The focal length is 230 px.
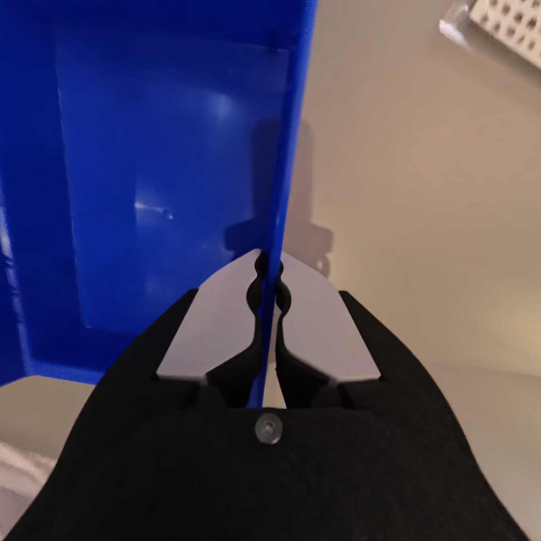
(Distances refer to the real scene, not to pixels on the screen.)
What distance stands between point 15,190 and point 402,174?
0.30 m

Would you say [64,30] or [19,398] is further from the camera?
[19,398]

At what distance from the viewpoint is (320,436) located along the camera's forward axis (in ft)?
0.16

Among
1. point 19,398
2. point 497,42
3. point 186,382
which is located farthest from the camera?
point 19,398

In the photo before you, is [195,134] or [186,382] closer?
[186,382]

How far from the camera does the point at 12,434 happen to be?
0.29 metres

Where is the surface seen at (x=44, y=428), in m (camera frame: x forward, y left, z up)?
(0.283, 0.282, -0.197)

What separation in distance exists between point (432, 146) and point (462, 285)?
0.393 feet

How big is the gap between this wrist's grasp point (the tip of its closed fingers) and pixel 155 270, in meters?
0.13

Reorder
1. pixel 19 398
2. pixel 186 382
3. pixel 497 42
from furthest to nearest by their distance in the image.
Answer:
pixel 19 398, pixel 497 42, pixel 186 382

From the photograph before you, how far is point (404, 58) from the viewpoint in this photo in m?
0.17

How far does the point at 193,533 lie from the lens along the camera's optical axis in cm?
3.6

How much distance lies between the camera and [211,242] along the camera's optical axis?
8.21 inches

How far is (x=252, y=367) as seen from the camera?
0.07m

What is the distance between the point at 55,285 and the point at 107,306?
4.5 centimetres

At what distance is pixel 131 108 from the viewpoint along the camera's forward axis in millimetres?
184

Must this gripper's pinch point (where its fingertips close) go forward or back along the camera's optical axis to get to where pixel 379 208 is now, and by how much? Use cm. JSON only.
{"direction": "forward", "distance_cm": 4.9}

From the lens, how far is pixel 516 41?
15.6 cm

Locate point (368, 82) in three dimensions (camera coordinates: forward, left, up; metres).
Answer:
(0.171, -0.074, 0.142)

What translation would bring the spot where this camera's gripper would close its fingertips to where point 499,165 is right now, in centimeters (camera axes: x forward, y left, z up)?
(3.4, -17.9, 7.2)

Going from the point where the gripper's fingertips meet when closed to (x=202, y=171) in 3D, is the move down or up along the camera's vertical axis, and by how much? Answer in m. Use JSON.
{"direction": "up", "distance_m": 0.075}

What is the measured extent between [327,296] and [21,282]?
237mm

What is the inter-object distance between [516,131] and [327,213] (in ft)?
0.49

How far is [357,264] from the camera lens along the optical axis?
0.671 ft

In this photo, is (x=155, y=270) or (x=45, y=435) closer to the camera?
(x=155, y=270)

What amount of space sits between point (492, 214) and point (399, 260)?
76 mm

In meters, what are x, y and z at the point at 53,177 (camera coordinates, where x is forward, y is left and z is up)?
(0.189, 0.181, 0.078)
